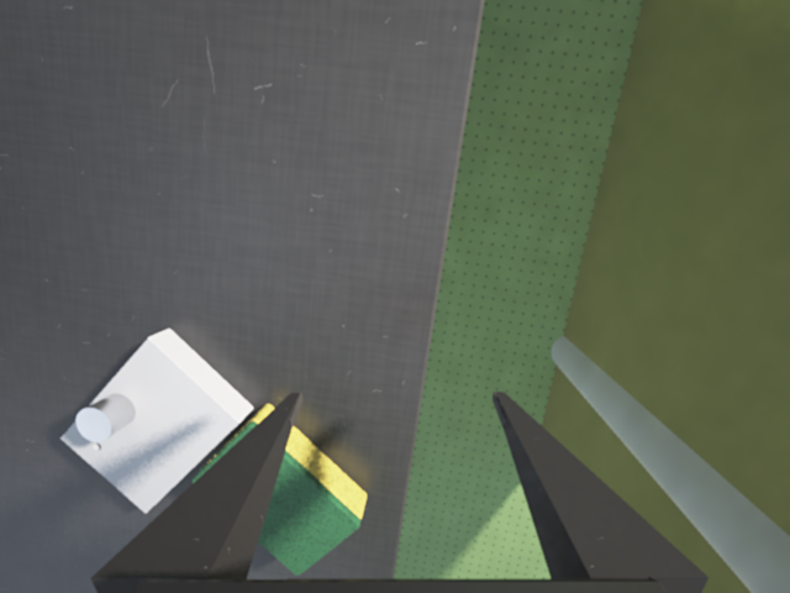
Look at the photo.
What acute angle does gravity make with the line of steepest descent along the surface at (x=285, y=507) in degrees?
90 deg

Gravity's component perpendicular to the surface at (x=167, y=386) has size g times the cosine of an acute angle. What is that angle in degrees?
0 deg

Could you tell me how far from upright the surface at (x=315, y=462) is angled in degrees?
1 deg

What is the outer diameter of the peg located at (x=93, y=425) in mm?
23 mm

